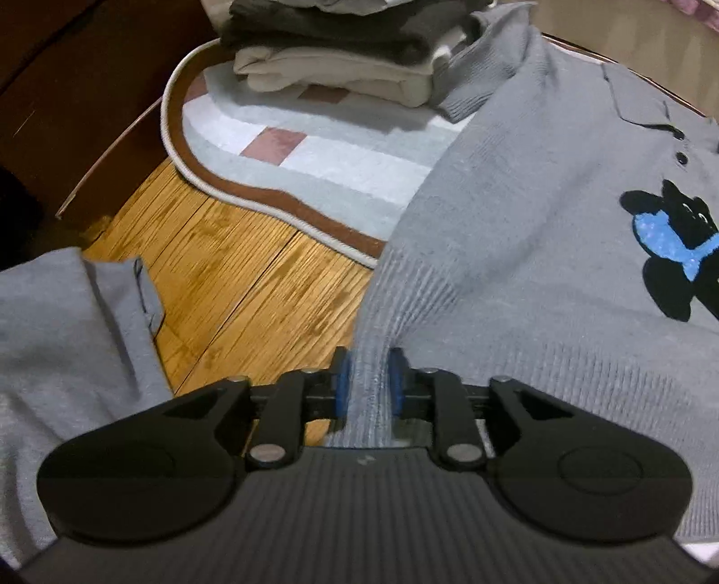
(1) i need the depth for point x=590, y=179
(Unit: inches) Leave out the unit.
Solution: 10.3
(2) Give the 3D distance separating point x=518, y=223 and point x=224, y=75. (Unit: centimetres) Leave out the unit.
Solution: 45.4
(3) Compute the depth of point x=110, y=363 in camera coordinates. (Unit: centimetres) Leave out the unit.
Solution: 22.4
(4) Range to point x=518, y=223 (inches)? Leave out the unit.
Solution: 9.1
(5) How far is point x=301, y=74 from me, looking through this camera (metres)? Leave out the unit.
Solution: 0.360
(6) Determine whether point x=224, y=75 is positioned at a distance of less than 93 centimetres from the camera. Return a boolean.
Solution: True
